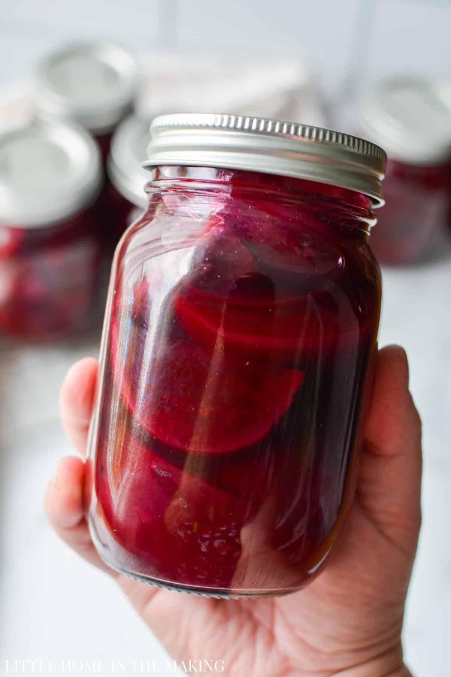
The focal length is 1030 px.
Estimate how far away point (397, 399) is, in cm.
36.7
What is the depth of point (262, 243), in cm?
29.9
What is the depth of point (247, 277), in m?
0.30
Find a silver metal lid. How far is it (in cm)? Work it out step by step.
Location: (268, 149)
Edges: (152, 133), (383, 166)
Apparent size = sqrt((383 - 152)**2 + (166 - 133)**2) = 233 px
Real size ~ 7.0 cm
Depth = focal length * real size / apparent size = 1030 * 7.0 / 233 = 30.9 cm
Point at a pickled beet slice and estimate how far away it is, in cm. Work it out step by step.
Location: (203, 395)
Edges: (116, 378), (285, 410)
Apparent size = sqrt((285 - 116)**2 + (410 - 378)**2) = 172 px
Real size ~ 5.1 cm
Depth = focal length * real size / apparent size = 1030 * 5.1 / 172 = 30.5 cm
